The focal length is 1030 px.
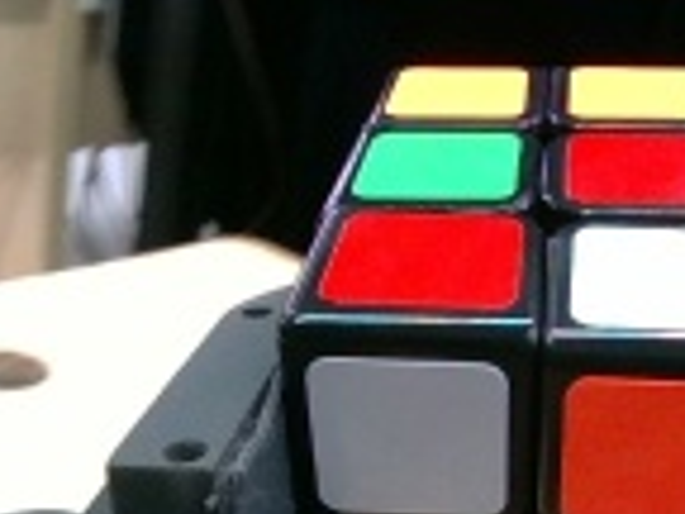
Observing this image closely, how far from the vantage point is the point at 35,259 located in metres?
1.983

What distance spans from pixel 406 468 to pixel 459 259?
18 mm

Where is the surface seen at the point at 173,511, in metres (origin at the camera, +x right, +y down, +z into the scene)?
(-0.012, 0.018, 0.076)

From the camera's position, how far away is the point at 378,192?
0.324ft

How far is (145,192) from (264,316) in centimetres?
156.7

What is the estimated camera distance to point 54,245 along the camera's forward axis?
1995mm

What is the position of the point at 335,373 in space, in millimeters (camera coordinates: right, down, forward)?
(0, 10, 84)

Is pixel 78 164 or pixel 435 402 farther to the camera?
pixel 78 164

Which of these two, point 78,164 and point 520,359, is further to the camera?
point 78,164

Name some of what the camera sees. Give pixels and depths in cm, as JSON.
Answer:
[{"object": "scrambled cube", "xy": [668, 459], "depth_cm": 8.1}]

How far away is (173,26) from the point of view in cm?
154.5

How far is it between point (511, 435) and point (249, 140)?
5.084 ft

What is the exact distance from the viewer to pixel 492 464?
0.278 ft

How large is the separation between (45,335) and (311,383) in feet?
1.656

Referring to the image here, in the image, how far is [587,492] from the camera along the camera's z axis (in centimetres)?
8.4

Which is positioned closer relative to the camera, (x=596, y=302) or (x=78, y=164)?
(x=596, y=302)

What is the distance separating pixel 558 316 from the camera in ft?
0.265

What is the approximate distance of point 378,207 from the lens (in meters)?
0.097
